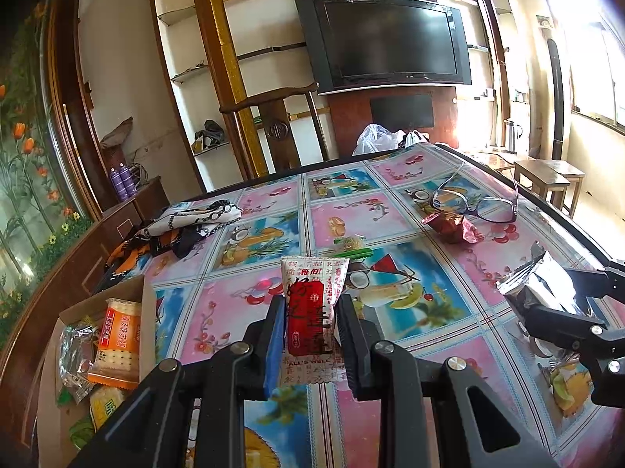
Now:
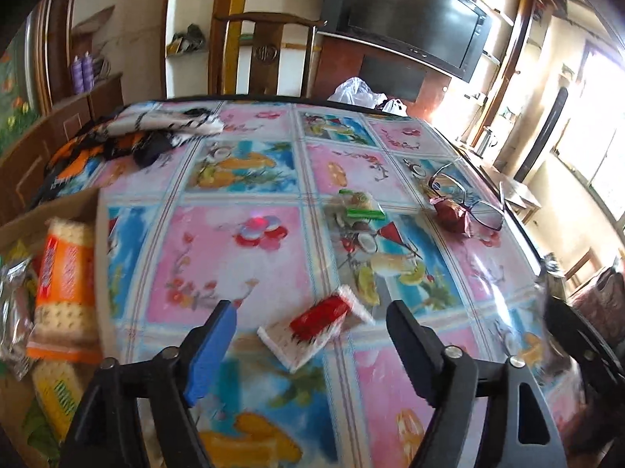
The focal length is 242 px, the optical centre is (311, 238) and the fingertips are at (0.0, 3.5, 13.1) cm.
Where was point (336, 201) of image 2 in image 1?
[330, 251]
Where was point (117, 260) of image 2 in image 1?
[162, 326]
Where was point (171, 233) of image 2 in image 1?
[200, 303]
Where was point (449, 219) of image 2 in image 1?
[446, 232]
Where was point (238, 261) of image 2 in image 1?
[247, 316]
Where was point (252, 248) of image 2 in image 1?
[258, 304]
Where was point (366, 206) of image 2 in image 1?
[353, 247]
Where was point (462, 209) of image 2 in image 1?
[460, 216]
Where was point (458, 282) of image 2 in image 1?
[464, 292]
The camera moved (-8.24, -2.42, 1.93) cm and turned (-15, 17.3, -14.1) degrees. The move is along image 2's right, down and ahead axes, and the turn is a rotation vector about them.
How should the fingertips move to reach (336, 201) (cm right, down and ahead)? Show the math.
Match in image 1: (330, 251)
Lens distortion: small
Corrected for the turn = (330, 251) rotated by (15, -17.3, 14.1) degrees = (260, 182)
Shift in x = 260 - 336 = -76 px
Pixels from centre = 260 - 311 = -51 px
Depth = (focal length * move right - pixels from centre * move ahead) / shift = (242 * (-8.24) - (-51) * 1.93) / (-76) = (-1994.08 - (-98.43)) / (-76) = -1895.65 / (-76) = 24.9 cm
Right of the camera = (x - centre x) * depth / focal length = (336 - 311) * 24.9 / 242 = 2.6 cm
Down from the camera = (y - centre y) * depth / focal length = (201 - 238) * 24.9 / 242 = -3.8 cm
From the fingertips = (right, down, depth) - fingertips = (2.6, -3.8, 24.9) - (0.0, 3.5, 13.1) = (2.6, -7.3, 11.8) cm
Between the fingers? no
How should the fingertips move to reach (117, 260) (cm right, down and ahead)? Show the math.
Match in image 1: (162, 326)
Lens distortion: noticeable, but triangulation still works here
Corrected for the turn = (162, 326) rotated by (15, -17.3, 14.1) degrees = (30, 217)
Shift in x = 30 - 117 = -87 px
Pixels from centre = 30 - 311 = -281 px
Depth = (focal length * move right - pixels from centre * move ahead) / shift = (242 * (-8.24) - (-281) * 1.93) / (-87) = (-1994.08 - (-542.33)) / (-87) = -1451.75 / (-87) = 16.7 cm
Right of the camera ~ -17.8 cm
Down from the camera ~ 2.0 cm
From the fingertips = (right, down, depth) - fingertips = (-17.8, 2.0, 16.7) - (0.0, 3.5, 13.1) = (-17.8, -1.5, 3.6) cm
Between the fingers? no
